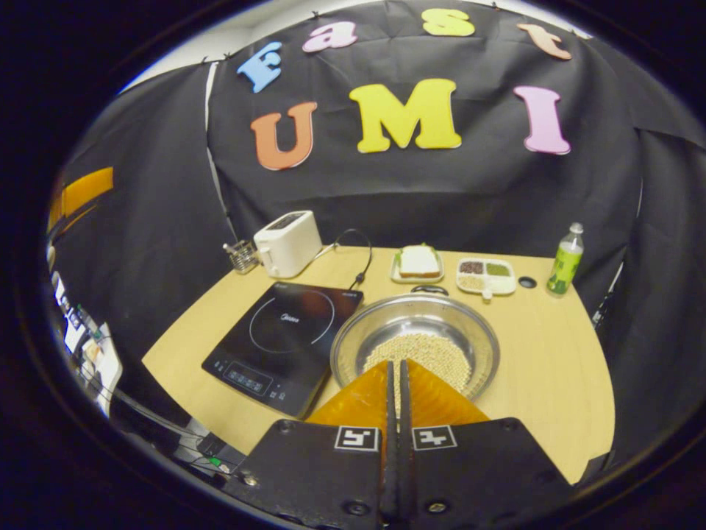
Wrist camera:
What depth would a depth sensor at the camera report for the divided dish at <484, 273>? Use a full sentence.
The camera sees the divided dish at <484, 273> at a depth of 57.2 cm.
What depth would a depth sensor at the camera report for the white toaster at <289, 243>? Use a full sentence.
The camera sees the white toaster at <289, 243> at a depth of 69.0 cm.
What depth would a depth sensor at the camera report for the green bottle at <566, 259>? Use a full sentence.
The camera sees the green bottle at <566, 259> at a depth of 37.0 cm.
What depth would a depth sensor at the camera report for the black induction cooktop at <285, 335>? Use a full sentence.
The camera sees the black induction cooktop at <285, 335> at a depth of 44.5 cm.
